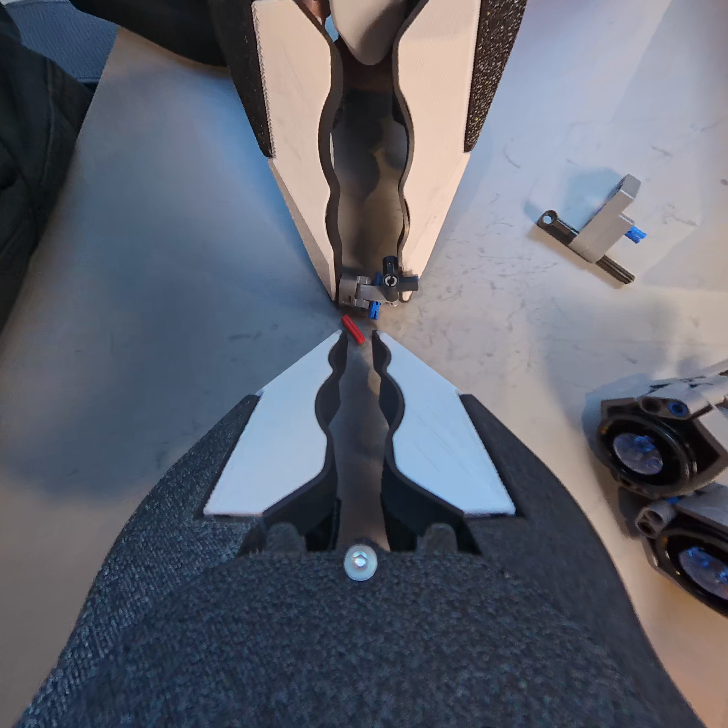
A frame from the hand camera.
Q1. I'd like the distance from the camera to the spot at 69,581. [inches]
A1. 5.6 inches

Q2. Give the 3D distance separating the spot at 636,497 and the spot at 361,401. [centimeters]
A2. 13.1 centimeters

